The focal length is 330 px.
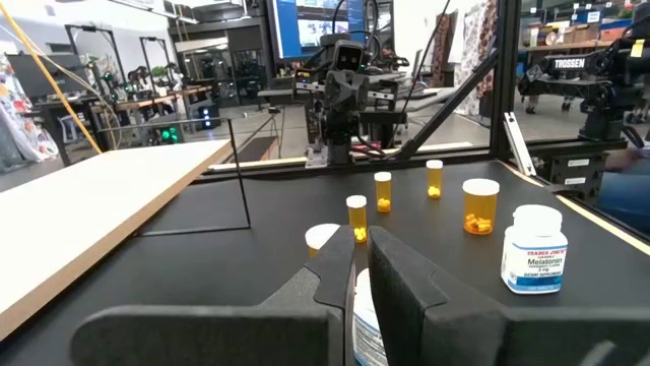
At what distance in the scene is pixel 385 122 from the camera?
1.130 m

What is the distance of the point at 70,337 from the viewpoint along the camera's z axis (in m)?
0.342

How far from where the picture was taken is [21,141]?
464.8 centimetres

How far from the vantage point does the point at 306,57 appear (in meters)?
1.390

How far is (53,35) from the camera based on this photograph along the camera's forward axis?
4.258 meters

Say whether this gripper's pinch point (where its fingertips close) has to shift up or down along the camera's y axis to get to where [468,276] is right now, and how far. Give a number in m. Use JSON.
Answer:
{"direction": "down", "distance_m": 0.082}

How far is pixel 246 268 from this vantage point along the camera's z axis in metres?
0.429

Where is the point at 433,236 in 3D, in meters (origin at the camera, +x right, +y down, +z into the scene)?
(0.147, 0.069, 0.459)

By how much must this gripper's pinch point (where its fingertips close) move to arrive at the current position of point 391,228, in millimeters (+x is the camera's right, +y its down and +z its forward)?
(85, 42, 380)

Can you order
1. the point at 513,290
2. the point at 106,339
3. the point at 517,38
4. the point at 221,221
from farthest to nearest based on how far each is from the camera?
the point at 517,38 → the point at 221,221 → the point at 513,290 → the point at 106,339

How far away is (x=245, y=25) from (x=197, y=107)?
1469mm

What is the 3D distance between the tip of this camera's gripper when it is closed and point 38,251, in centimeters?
22.4

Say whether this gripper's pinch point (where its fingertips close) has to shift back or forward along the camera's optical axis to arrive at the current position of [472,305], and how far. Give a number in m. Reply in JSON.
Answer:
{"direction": "back", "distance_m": 0.052}

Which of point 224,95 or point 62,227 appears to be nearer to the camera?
point 62,227

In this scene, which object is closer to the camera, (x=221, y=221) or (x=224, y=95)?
(x=221, y=221)

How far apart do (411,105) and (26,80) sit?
14.653 ft

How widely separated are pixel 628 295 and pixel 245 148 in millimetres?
4452

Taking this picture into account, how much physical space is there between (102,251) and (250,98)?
5.422 meters

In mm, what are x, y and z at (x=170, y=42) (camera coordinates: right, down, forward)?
(-2390, -2190, 4946)

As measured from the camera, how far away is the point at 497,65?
26.51 inches

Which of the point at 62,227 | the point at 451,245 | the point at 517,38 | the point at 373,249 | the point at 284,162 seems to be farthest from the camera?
the point at 284,162

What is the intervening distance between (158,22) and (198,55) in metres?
0.759

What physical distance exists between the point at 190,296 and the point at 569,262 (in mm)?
442

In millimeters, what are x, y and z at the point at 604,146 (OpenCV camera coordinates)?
(610, -88, 716)

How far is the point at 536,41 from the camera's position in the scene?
4979mm

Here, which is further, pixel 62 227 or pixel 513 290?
pixel 513 290

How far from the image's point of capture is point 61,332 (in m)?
0.348
